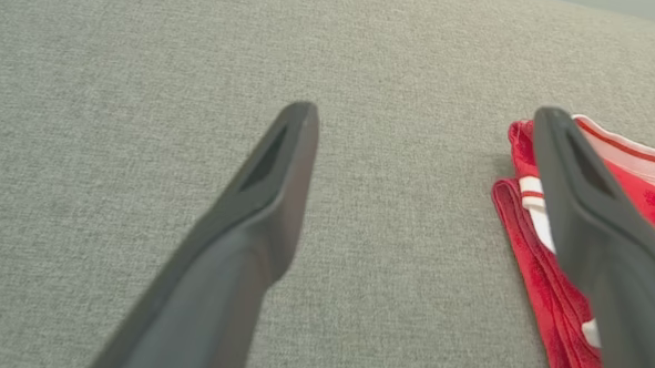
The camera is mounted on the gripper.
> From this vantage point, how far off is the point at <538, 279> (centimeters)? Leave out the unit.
25.6
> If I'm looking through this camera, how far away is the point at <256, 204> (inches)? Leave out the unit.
3.2
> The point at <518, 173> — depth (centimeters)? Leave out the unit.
29.0
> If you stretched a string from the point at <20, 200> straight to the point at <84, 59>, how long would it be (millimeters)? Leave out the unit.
98
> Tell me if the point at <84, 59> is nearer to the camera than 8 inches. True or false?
false
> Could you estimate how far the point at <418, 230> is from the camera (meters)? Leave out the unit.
0.273
